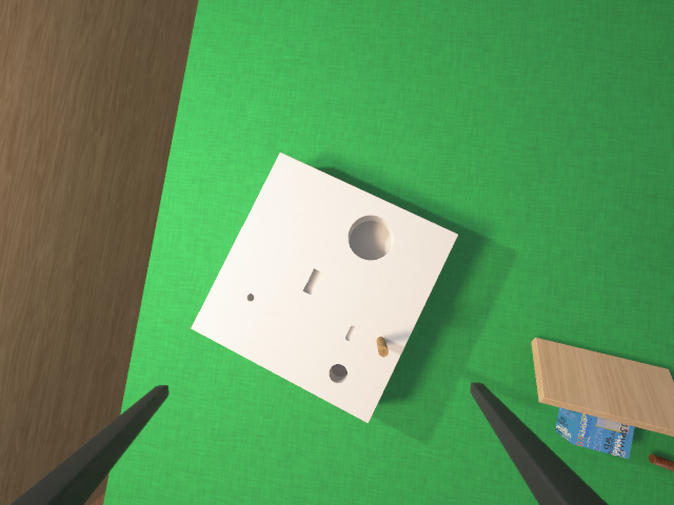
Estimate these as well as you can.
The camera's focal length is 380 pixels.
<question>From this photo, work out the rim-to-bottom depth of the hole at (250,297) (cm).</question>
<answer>Approximately 0.8 cm</answer>
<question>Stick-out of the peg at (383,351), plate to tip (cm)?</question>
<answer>Approximately 6.7 cm</answer>
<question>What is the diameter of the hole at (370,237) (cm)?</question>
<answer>Approximately 4.9 cm</answer>
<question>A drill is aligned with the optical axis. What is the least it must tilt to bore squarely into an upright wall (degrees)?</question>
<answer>Approximately 83°</answer>
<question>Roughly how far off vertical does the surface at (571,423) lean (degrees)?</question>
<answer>Approximately 1°</answer>
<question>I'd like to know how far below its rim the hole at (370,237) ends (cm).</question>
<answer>Approximately 3.8 cm</answer>
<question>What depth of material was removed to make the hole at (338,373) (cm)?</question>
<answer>Approximately 3.0 cm</answer>
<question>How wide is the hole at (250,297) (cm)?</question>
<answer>Approximately 0.9 cm</answer>
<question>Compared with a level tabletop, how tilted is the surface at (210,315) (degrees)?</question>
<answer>Approximately 0°</answer>
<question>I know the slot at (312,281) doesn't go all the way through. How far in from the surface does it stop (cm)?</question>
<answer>Approximately 0.7 cm</answer>
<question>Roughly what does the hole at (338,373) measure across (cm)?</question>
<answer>Approximately 2.0 cm</answer>
